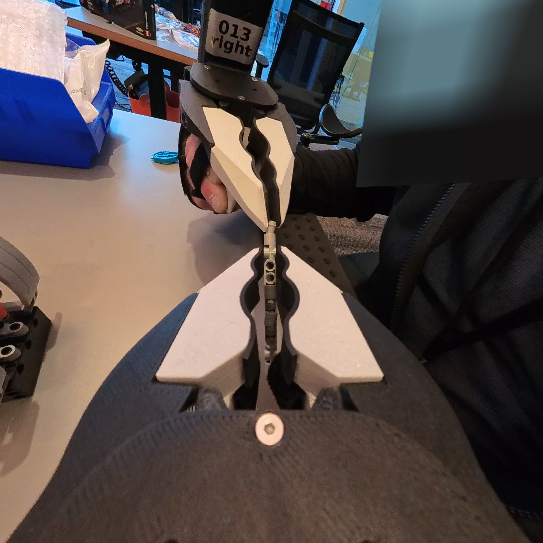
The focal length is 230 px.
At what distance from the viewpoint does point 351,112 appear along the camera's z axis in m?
3.600

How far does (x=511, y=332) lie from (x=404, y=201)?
16.2 cm

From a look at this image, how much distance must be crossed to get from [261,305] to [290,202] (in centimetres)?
17.4

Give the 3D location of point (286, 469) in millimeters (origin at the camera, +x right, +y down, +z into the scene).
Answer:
(3, 38, 43)

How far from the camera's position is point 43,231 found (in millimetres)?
234

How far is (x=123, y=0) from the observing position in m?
1.062

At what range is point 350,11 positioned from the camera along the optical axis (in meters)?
2.882

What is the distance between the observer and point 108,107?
35.9cm

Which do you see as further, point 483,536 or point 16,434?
point 16,434

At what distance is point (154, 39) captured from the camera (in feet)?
3.760

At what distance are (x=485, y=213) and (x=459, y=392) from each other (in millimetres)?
158

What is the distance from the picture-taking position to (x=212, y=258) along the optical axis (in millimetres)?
273

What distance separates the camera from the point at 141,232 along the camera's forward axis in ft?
0.882

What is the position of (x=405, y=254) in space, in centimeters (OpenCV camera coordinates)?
(14.2, -1.8, 24.2)

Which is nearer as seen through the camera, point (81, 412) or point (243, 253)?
point (81, 412)

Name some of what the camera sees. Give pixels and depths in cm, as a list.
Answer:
- black perforated mat [311, 247]: 30.7 cm
- pale grey tabletop [88, 235]: 24.6 cm
- blue plastic bin [50, 117]: 25.6 cm

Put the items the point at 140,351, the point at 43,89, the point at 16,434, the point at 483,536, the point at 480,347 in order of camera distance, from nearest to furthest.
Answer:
the point at 483,536
the point at 140,351
the point at 16,434
the point at 480,347
the point at 43,89

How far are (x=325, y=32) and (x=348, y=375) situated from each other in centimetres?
190.0
